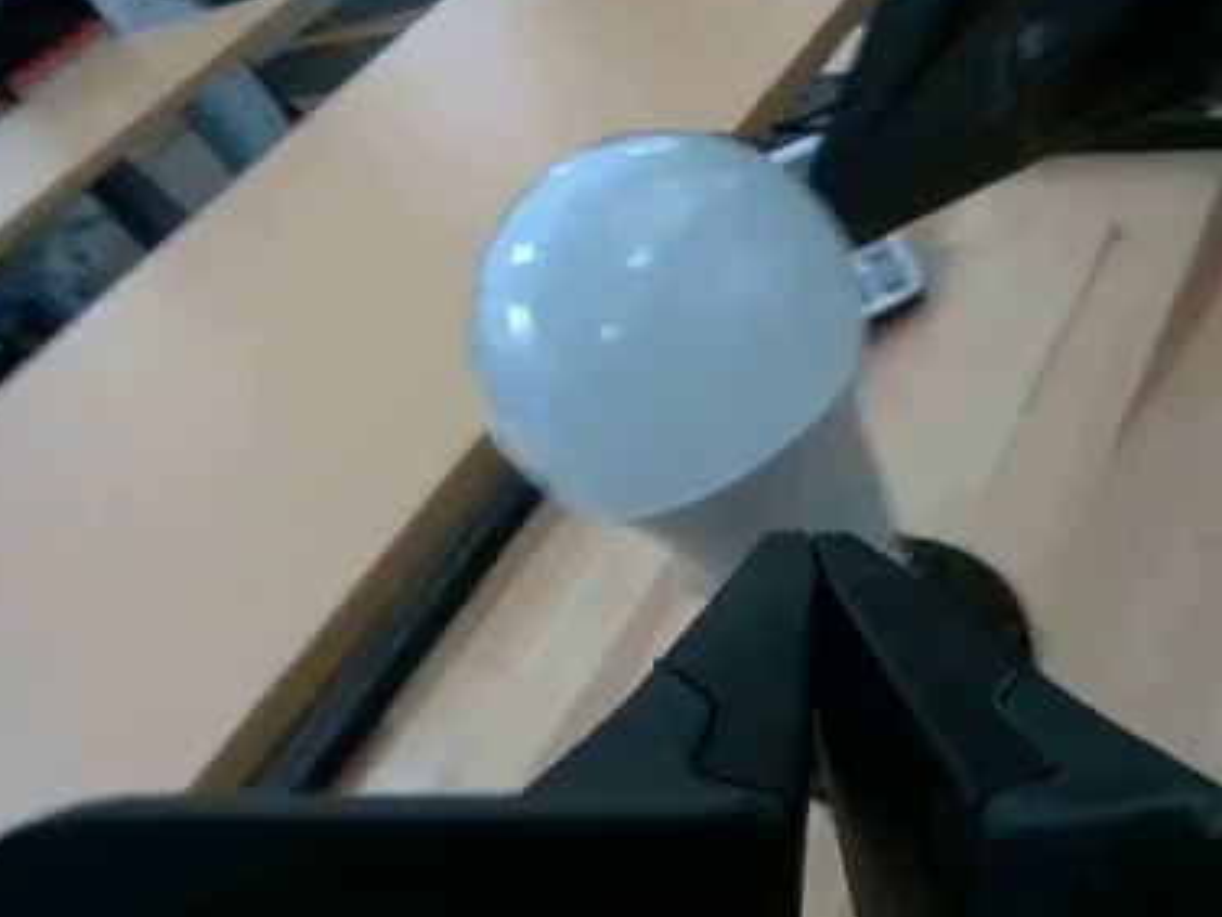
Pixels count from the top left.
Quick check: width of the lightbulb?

5.1 cm.

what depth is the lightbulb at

13.0 cm.

